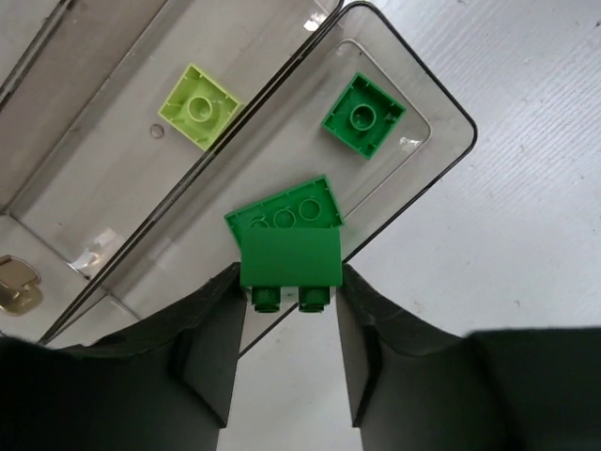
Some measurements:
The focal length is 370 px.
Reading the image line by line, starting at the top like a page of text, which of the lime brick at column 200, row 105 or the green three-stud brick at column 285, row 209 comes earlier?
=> The lime brick
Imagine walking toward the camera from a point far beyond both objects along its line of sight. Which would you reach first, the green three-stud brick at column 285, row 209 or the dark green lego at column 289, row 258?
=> The green three-stud brick
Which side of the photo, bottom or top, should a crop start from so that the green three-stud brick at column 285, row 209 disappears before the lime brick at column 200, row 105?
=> Bottom
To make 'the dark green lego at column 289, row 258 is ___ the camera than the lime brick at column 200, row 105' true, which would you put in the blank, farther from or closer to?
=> Closer to
